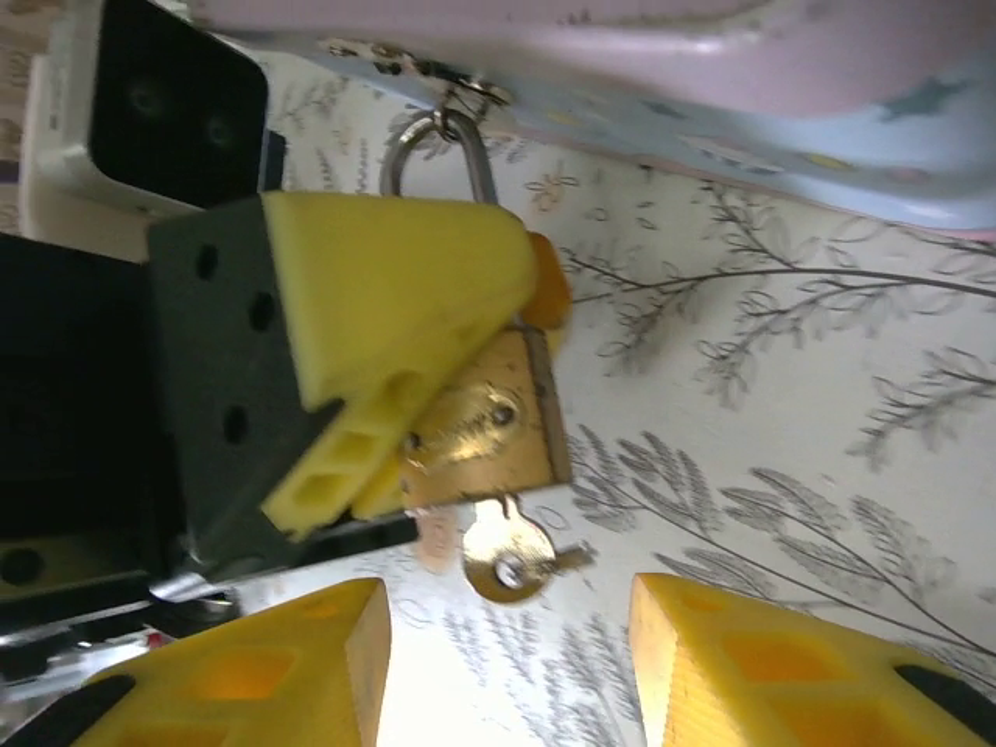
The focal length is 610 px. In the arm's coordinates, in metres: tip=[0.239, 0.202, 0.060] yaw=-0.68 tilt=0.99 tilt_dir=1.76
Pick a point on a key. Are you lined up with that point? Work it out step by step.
Key: at (506, 553)
Spot straight below the gripper: (524, 601)
Offset right in the picture ≈ -0.003 m
Offset up in the picture ≈ 0.007 m
Picture right, in the arm's axes = (cos(yaw), sin(yaw)) = (cos(-0.68), sin(-0.68)) = (0.778, -0.629)
Picture up, in the arm's axes = (-sin(yaw), cos(yaw)) = (0.629, 0.778)
Move = offset right × picture right + offset up × picture up = -0.003 × (0.778, -0.629) + 0.007 × (0.629, 0.778) = (0.002, 0.007) m
Goal = tip + move = (0.239, 0.202) + (0.002, 0.007) = (0.241, 0.209) m
Distance to move = √(0.002² + 0.007²) = 0.007 m
Lined up (within 0.02 m)? 0.007 < 0.02, so yes
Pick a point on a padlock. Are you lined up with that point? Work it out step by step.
Padlock: at (483, 428)
Spot straight below the gripper: (524, 601)
Offset right in the picture ≈ -0.001 m
Offset up in the picture ≈ 0.027 m
Picture right, in the arm's axes = (cos(yaw), sin(yaw)) = (cos(-0.68), sin(-0.68)) = (0.778, -0.629)
Picture up, in the arm's axes = (-sin(yaw), cos(yaw)) = (0.629, 0.778)
Move = offset right × picture right + offset up × picture up = -0.001 × (0.778, -0.629) + 0.027 × (0.629, 0.778) = (0.016, 0.022) m
Goal = tip + move = (0.239, 0.202) + (0.016, 0.022) = (0.255, 0.224) m
Distance to move = √(0.016² + 0.022²) = 0.027 m
Lined up (within 0.02 m)? 0.027 ≥ 0.02, so no
